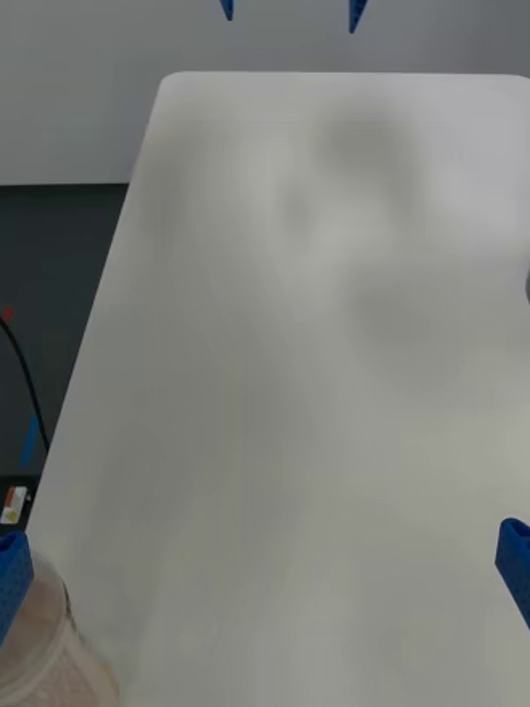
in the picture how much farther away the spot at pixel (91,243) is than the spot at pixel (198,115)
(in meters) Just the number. 1.07
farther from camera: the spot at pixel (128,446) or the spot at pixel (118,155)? spot at pixel (118,155)
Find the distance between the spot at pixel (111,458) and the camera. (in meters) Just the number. 0.50
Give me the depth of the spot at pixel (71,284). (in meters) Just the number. 1.85
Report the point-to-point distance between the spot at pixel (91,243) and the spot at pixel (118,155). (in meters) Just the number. 0.33
